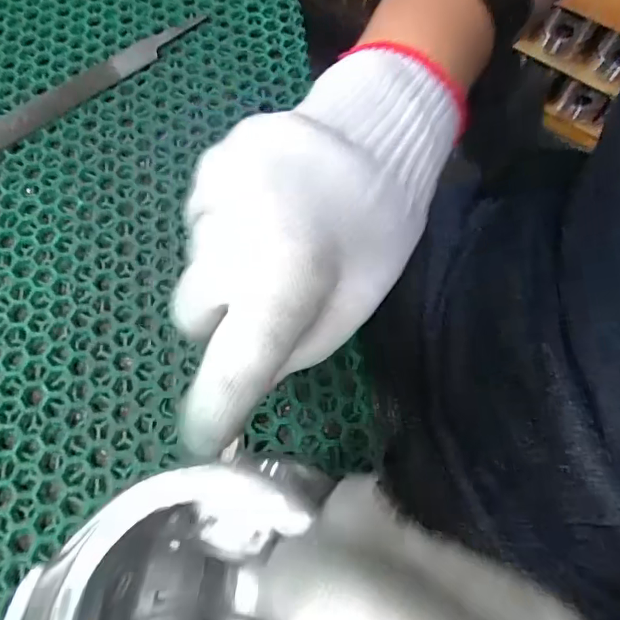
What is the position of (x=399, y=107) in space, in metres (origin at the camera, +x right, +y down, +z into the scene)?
(0.031, -0.073, 0.165)

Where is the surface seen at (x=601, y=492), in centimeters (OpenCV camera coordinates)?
(14.8, 9.2, 26.4)

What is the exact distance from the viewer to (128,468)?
0.215m

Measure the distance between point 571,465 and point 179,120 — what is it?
0.296 meters

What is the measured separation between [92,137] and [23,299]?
10.2cm

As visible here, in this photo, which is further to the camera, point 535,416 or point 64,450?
point 535,416

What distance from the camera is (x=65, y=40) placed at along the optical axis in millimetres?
278

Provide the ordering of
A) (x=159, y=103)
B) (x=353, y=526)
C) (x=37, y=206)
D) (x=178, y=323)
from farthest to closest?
(x=159, y=103) > (x=37, y=206) > (x=178, y=323) > (x=353, y=526)

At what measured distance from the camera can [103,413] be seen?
219mm

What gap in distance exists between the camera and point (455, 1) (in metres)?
0.199

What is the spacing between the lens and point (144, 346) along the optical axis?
230 mm

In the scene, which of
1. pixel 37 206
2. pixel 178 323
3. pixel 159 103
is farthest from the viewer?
pixel 159 103

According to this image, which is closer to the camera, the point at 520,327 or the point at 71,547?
the point at 71,547

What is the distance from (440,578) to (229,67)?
280 millimetres

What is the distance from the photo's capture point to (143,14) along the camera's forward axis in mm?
289

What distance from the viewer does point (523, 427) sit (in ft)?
1.016

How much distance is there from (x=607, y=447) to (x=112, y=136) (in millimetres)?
314

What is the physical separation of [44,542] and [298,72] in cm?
27.7

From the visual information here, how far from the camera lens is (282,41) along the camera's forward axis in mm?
288

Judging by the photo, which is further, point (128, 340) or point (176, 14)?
point (176, 14)

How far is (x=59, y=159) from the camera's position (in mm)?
255

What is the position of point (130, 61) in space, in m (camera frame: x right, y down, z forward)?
(-0.111, -0.154, 0.272)

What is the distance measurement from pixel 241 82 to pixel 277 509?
24.5 cm
